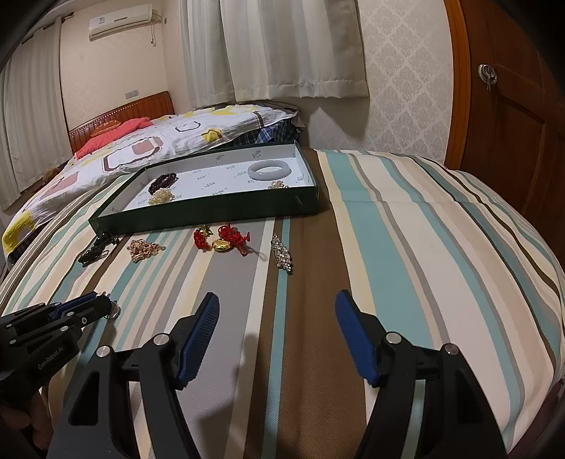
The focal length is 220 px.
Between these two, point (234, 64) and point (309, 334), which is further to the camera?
point (234, 64)

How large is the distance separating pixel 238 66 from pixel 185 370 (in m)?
1.396

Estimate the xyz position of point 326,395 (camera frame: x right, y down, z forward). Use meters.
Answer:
(0.029, 0.088, 0.099)

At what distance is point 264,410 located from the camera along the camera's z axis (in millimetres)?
95

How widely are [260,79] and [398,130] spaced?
2.316ft

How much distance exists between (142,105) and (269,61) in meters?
2.119

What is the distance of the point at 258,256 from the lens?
198 millimetres

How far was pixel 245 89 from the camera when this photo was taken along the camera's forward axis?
3.315ft

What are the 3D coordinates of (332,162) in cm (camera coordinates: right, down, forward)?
(10.2, -14.4, 36.2)

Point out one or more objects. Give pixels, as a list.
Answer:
- wooden door (512,106)

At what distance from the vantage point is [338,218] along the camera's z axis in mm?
228

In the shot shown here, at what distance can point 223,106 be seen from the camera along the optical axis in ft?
4.057

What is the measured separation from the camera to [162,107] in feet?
6.690

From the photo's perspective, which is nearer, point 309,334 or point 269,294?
point 309,334

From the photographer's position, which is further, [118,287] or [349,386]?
[118,287]

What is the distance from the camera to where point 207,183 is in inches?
13.52

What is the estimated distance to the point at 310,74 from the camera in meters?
0.722

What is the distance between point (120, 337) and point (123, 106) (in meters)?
2.868
